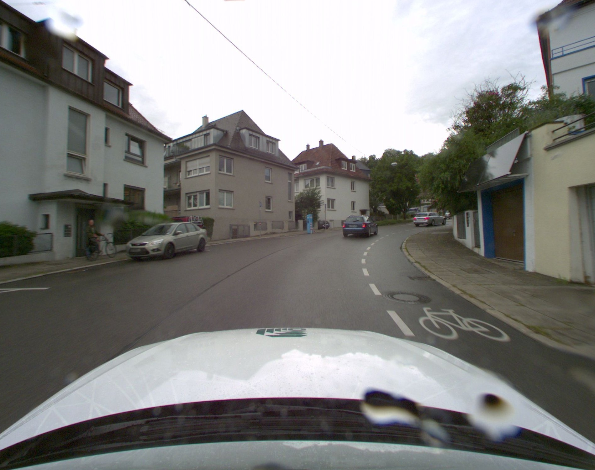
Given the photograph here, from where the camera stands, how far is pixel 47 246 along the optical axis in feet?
38.5

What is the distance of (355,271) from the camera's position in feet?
27.3

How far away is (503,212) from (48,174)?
56.4 ft

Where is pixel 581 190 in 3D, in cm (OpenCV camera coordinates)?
(603, -97, 690)

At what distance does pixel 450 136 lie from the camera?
12254 millimetres

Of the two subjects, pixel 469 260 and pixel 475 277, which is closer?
pixel 475 277

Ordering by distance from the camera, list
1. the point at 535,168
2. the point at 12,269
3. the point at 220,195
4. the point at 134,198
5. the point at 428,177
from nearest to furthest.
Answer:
the point at 535,168 → the point at 12,269 → the point at 428,177 → the point at 134,198 → the point at 220,195

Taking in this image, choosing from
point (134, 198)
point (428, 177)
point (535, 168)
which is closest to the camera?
point (535, 168)

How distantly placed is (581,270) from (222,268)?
329 inches

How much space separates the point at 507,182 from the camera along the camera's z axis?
9168 mm

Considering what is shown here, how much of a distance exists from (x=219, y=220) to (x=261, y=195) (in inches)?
239

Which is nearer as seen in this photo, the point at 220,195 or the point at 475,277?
the point at 475,277

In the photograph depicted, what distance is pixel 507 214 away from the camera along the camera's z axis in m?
9.89

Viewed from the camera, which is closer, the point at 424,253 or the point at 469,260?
the point at 469,260

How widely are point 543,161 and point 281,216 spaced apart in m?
26.8

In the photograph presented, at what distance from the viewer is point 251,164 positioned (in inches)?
1150

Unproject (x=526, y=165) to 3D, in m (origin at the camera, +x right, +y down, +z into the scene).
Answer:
(5.88, -1.80, 8.21)

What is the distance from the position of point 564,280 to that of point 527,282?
0.74 meters

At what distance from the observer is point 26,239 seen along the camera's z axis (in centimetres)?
1083

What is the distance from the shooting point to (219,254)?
1280cm

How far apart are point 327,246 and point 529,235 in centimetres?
790

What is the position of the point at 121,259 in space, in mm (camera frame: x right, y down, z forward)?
(-7285, 973, 12090)

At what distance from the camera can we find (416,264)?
966 cm
